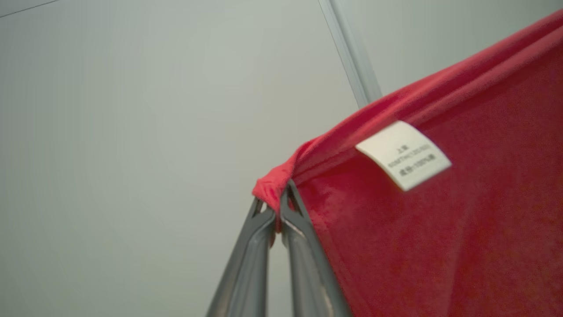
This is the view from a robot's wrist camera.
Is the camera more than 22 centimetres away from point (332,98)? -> Yes.
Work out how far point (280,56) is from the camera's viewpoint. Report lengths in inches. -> Looks like 17.3 inches.
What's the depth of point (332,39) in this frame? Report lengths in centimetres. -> Looks like 45.5 centimetres.
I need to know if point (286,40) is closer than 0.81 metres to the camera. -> Yes.
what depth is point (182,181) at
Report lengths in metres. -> Its depth is about 0.422 metres.
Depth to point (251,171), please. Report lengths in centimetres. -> About 44.8 centimetres.
